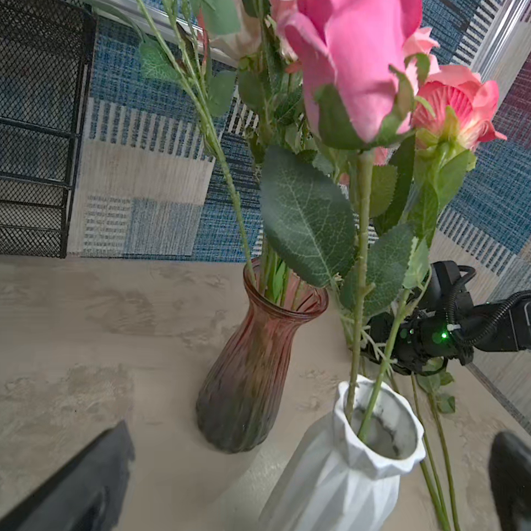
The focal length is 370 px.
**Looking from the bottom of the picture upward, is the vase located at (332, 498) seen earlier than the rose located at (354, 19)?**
Yes

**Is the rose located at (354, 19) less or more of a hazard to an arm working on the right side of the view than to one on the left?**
More

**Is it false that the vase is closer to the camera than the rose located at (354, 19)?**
Yes

